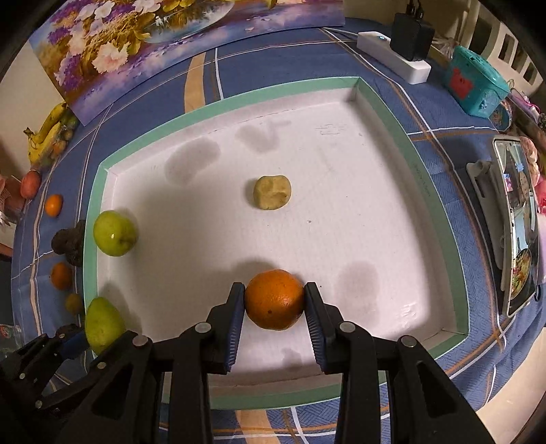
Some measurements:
Quick one: depth of the smaller orange at (275, 299)? around 10.3 centimeters
Where along the depth axis is the spot at (126, 187), counting from the camera? around 18.2 centimeters
what depth is the spot at (213, 378) at around 12.4 centimeters
Estimate the distance from the camera to the spot at (383, 266). around 12.7 centimeters
what depth is the spot at (188, 142) at around 18.1 centimeters
From the smaller orange at (275, 299), how far is the spot at (227, 148)? around 13.5 centimeters
